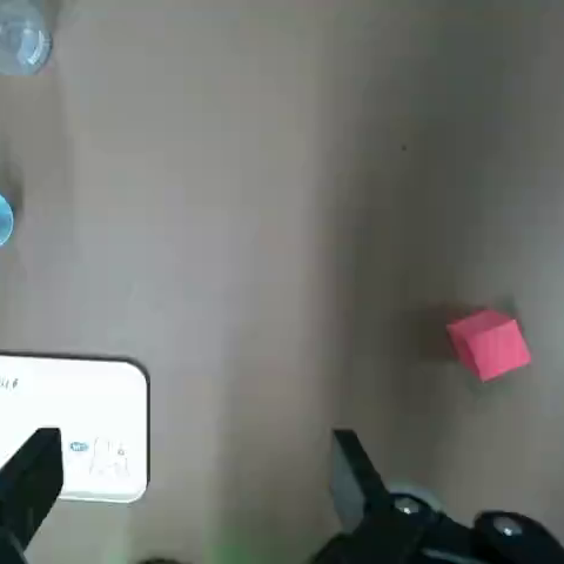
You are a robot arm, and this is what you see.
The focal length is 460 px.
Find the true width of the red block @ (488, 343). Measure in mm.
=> Approximately 80 mm
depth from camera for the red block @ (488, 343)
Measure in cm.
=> Approximately 55.3 cm
